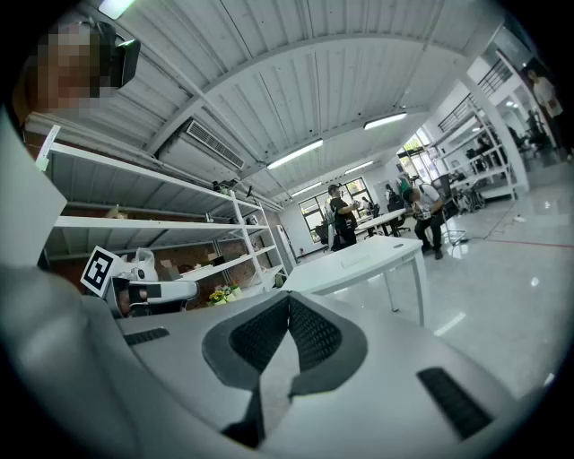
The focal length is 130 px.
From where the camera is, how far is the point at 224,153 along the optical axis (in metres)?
1.901

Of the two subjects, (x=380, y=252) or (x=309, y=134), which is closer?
(x=380, y=252)

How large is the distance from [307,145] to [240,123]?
4.123ft

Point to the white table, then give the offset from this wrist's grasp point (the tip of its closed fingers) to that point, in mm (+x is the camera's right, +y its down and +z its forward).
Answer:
(359, 261), offset (407, 145, 588)

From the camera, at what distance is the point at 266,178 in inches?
151.18

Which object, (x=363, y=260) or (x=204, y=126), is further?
(x=204, y=126)

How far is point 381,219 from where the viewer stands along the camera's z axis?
206.0cm

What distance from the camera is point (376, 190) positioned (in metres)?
5.103

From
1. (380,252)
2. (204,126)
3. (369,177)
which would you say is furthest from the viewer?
(369,177)

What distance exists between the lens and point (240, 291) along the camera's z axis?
162.6 centimetres

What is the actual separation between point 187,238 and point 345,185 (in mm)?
5783

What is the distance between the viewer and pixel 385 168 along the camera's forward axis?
506.7 cm

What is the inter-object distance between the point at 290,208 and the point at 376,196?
3.790 meters

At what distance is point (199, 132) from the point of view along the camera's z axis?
134.3 cm

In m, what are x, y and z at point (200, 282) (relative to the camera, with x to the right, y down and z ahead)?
(-1.116, 0.727, 1.485)

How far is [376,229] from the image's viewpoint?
376.4 centimetres

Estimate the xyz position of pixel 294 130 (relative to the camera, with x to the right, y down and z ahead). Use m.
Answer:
(0.134, -1.869, 2.322)

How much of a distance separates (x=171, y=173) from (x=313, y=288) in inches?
93.52
